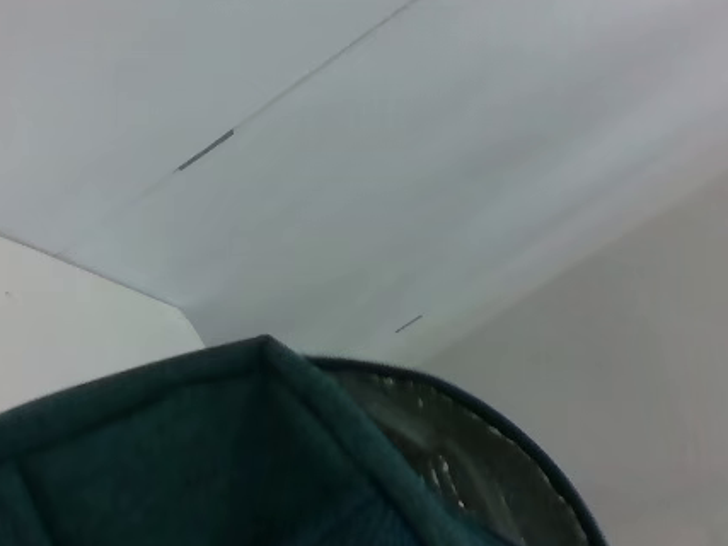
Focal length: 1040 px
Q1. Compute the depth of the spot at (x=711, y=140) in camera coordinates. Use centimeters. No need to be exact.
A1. around 142 centimeters

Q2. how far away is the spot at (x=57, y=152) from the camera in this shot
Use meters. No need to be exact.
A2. around 0.57 meters

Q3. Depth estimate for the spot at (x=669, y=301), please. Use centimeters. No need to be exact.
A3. around 171 centimeters

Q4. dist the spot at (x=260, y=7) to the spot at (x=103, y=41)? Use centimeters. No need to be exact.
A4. around 9 centimeters

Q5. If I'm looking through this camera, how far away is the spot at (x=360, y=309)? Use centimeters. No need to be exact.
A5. around 121 centimeters

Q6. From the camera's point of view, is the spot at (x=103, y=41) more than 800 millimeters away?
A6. no

